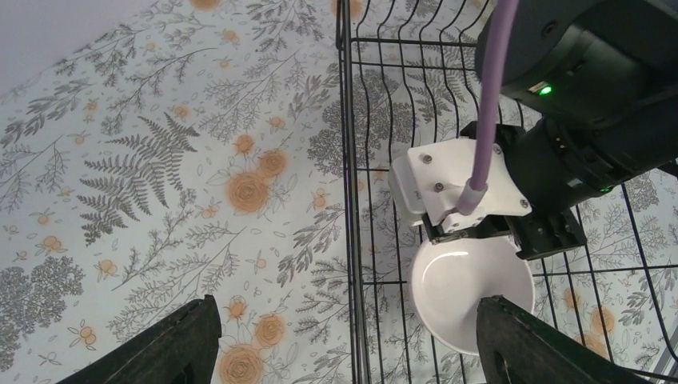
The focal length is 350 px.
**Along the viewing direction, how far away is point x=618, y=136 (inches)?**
6.9 inches

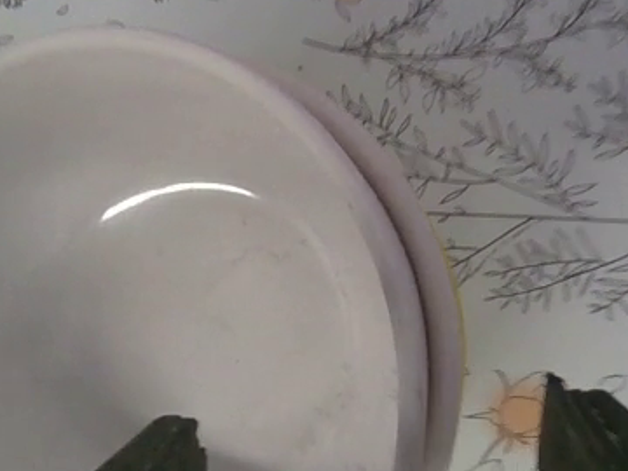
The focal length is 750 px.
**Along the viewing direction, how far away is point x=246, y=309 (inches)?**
6.2 inches

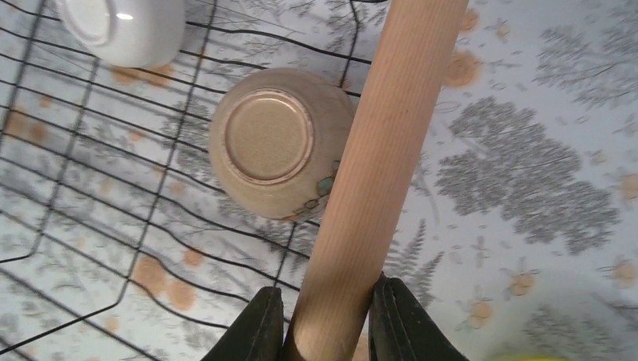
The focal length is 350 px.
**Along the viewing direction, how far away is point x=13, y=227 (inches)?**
15.2 inches

